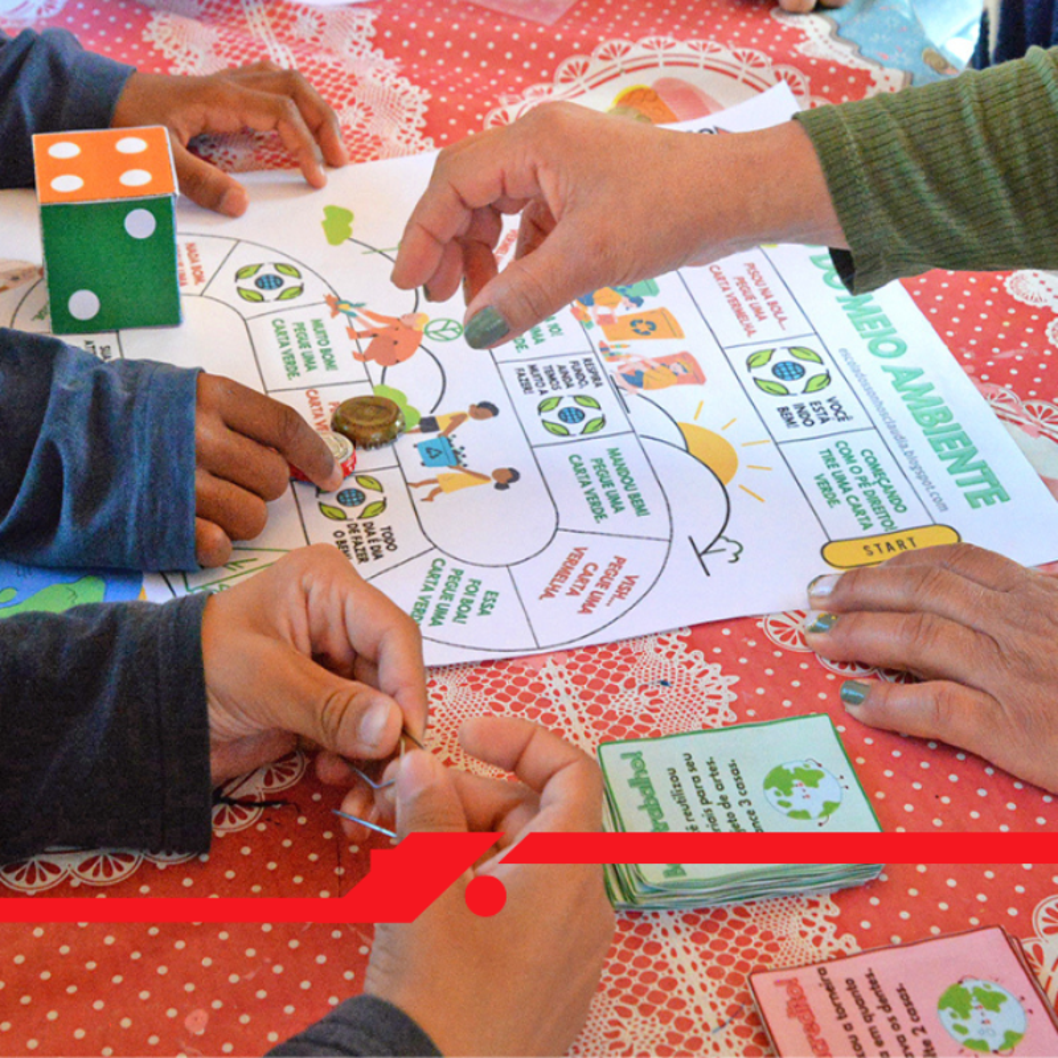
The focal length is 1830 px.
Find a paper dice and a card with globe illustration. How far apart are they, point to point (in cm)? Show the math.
Paper dice: pixel (107, 229), depth ≈ 71.1 cm
Card with globe illustration: pixel (734, 802), depth ≈ 56.7 cm
Offset across the image ≈ 30.4 cm
Depth offset = 71.1 − 56.7 = 14.4 cm
Distance = √(offset across the image² + depth offset²) = √(30.4² + 14.4²) = 33.6 cm
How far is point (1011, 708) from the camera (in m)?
0.58
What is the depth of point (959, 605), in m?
0.61
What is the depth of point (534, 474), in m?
0.69
